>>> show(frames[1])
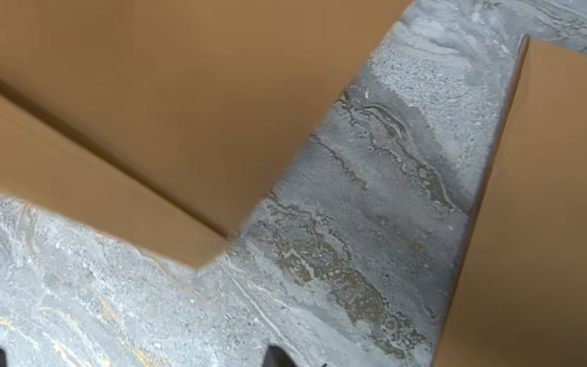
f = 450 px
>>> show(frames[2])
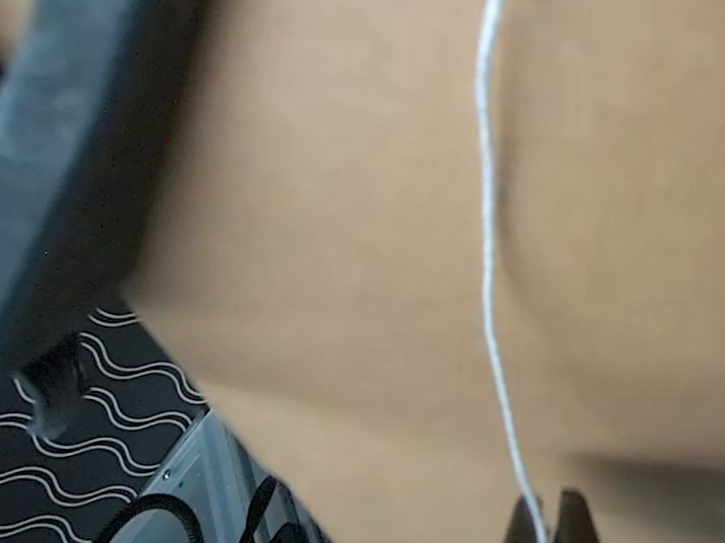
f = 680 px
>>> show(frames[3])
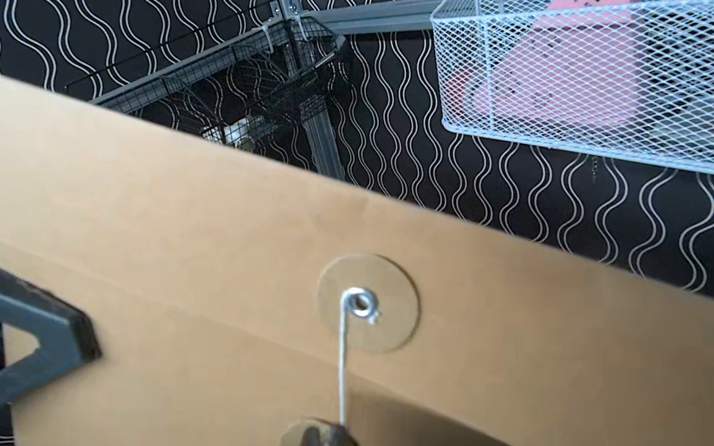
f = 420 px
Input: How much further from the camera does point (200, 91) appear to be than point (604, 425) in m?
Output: 0.558 m
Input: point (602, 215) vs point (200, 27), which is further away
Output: Point (200, 27)
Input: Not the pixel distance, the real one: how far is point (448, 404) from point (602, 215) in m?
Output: 0.514 m
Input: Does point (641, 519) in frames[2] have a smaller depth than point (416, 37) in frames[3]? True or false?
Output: True
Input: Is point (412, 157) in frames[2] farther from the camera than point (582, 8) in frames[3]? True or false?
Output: False
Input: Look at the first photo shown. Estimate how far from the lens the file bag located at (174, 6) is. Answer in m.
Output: 0.152 m
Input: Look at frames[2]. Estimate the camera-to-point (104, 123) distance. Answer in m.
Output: 0.075 m
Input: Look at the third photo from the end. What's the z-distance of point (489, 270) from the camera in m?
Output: 0.368 m
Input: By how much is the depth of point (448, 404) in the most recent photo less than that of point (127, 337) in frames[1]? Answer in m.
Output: 0.214 m
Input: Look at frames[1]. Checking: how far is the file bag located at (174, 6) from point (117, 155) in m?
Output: 0.059 m
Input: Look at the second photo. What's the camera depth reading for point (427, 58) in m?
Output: 0.065 m
